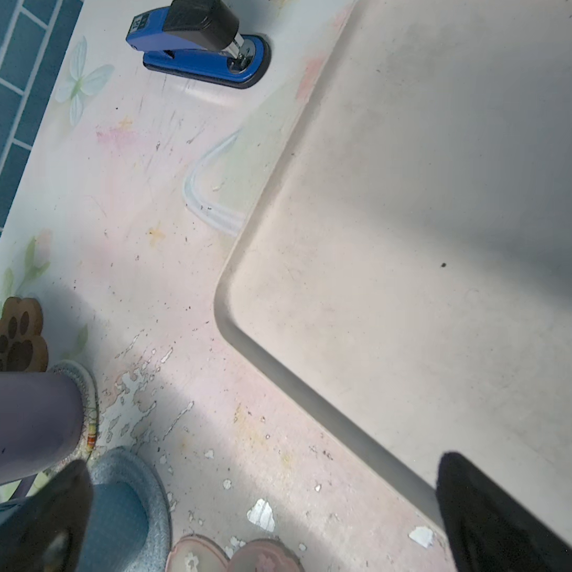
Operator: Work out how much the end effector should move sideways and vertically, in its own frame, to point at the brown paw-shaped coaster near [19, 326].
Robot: To center the brown paw-shaped coaster near [19, 326] on the tool axis, the gripper moves 0.282 m to the left and 0.155 m down.
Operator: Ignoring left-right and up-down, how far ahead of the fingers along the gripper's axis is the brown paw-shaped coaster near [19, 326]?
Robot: The along-axis distance from the fingertips to the brown paw-shaped coaster near [19, 326] works out to 0.288 m.
